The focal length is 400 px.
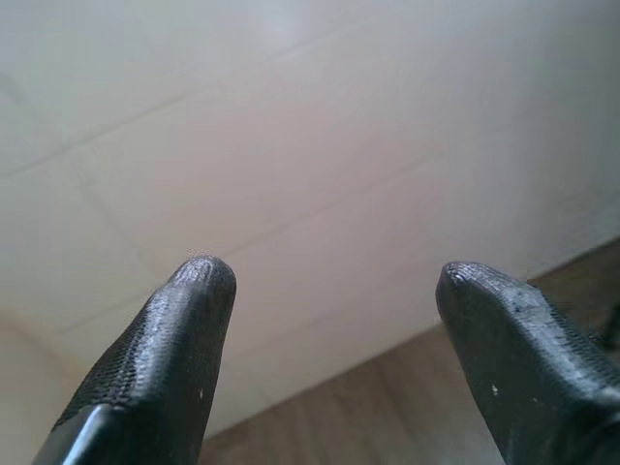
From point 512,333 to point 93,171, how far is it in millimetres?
543

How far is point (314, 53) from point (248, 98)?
0.336 feet

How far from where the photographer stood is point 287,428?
0.87 m

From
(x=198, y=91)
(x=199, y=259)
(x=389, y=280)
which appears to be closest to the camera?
(x=199, y=259)

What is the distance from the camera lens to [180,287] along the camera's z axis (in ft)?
0.26

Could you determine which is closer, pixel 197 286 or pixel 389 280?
pixel 197 286

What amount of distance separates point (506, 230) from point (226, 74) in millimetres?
671

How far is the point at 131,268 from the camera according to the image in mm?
603

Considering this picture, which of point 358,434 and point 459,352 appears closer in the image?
point 459,352

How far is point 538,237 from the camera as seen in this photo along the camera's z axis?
0.90 meters

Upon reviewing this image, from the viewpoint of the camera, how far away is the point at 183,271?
8.7 cm

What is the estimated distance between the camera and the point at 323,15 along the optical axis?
48.3cm

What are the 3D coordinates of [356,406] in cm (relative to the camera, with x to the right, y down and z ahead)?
(10.1, 38.3, 86.1)

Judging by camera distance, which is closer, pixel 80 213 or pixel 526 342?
pixel 526 342

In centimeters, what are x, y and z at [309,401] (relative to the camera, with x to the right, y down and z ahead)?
(-0.4, 39.0, 90.3)

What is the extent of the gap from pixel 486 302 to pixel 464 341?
0.02 meters

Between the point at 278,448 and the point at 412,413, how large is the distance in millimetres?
298

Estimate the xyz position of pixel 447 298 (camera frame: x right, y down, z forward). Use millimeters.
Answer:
(34, 17, 99)

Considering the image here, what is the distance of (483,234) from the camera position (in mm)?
836

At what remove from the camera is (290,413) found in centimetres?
89.7

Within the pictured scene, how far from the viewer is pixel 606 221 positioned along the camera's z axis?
0.95 m

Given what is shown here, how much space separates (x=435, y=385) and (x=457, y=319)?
33.19 inches

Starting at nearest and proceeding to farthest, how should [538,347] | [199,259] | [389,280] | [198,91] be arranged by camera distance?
[538,347] < [199,259] < [198,91] < [389,280]
